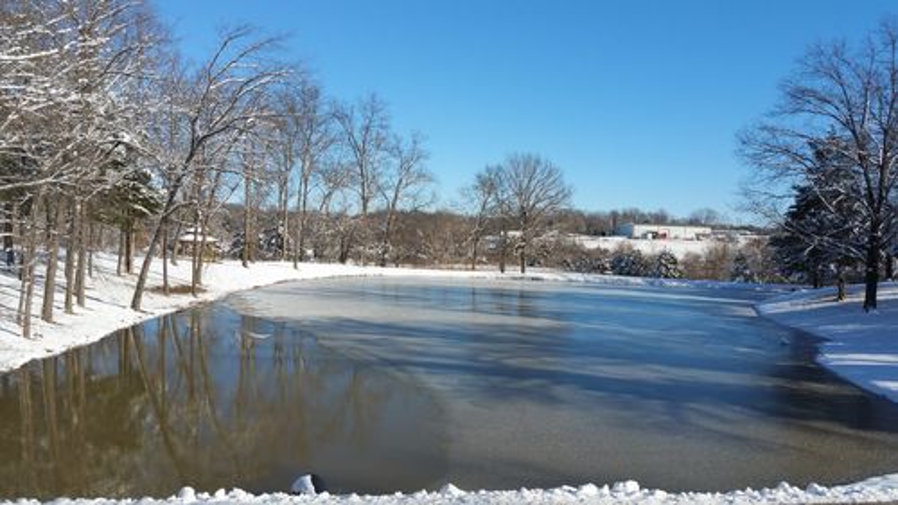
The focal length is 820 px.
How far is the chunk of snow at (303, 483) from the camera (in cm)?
822.7
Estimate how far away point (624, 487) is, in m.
8.133
